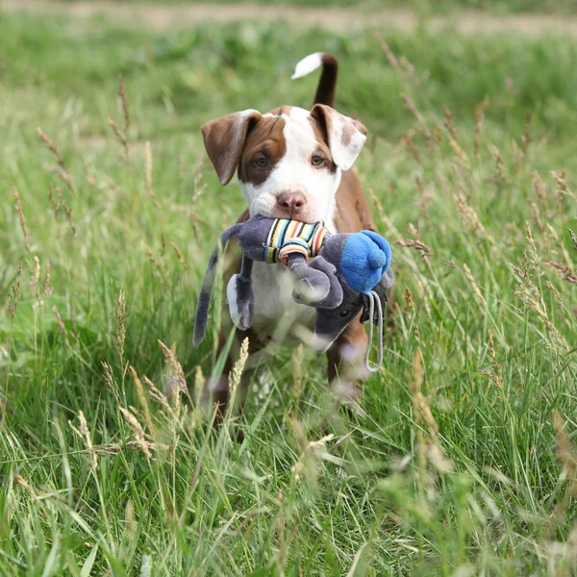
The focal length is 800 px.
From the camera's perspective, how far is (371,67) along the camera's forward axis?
222 inches

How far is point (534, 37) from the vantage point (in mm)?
5828

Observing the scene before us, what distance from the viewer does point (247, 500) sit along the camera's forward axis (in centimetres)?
183

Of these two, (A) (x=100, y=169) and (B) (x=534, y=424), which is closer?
(B) (x=534, y=424)

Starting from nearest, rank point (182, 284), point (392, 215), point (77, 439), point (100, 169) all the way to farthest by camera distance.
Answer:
point (77, 439) < point (182, 284) < point (392, 215) < point (100, 169)

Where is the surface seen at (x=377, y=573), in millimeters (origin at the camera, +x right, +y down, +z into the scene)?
(185, 593, 1659)

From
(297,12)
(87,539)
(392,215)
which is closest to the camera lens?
(87,539)

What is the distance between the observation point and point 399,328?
8.27ft

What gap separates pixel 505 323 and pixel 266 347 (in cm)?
75

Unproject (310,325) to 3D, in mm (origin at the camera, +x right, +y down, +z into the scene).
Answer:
(60, 102, 2197)

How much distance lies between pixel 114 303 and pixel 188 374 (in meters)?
0.45

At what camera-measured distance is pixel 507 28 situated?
6.37 metres

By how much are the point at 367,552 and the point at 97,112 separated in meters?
5.03

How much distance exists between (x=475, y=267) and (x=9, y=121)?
345 centimetres

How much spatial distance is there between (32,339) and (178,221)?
44.2 inches

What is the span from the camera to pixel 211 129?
2.19 m

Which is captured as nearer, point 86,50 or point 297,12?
point 86,50

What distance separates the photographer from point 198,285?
8.95ft

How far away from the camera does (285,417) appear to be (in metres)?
2.09

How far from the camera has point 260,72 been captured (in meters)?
6.16

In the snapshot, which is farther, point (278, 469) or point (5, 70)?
point (5, 70)

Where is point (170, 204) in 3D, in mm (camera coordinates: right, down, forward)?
(-515, -368, 3486)

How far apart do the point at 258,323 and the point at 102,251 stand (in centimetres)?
122
